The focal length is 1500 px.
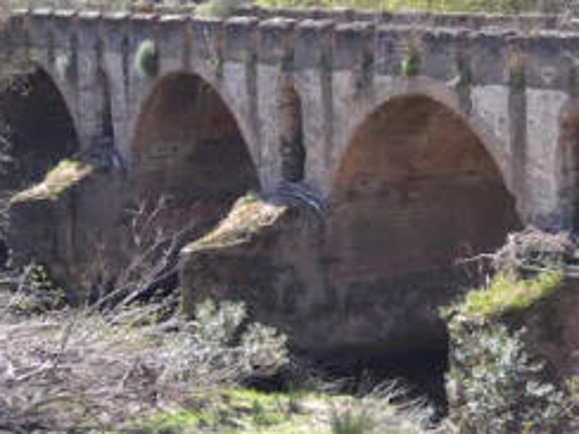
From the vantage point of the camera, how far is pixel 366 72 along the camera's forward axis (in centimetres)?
2377

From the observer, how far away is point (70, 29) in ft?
114

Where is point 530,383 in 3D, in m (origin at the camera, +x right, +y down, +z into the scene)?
(2.66, 1.84, 16.50)

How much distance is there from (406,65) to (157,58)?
10.1 m

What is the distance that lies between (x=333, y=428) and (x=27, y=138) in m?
25.0

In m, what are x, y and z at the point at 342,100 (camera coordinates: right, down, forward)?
(0.88, -1.91, 24.51)

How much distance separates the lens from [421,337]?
26.6 metres

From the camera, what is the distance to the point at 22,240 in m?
31.9

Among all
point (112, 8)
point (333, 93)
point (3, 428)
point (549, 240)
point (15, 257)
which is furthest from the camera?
point (112, 8)

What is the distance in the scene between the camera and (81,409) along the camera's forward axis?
53.4 ft

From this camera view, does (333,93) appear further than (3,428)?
Yes

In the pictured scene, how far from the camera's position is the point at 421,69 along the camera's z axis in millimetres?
22110

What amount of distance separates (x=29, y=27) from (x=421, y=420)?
20221mm

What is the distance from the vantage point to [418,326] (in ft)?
87.5

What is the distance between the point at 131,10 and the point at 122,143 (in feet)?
15.8

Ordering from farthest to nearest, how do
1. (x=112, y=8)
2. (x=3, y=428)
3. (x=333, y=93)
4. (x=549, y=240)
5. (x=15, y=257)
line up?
(x=112, y=8) > (x=15, y=257) > (x=333, y=93) > (x=549, y=240) > (x=3, y=428)

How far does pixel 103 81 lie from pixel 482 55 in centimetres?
1502

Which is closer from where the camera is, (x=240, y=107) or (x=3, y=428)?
(x=3, y=428)

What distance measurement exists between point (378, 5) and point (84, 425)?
22.9m

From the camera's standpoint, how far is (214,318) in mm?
21877

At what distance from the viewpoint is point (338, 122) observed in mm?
24784

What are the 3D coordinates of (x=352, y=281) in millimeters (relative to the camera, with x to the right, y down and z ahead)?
(1091, 1106, 25948)

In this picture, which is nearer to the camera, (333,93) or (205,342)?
(205,342)
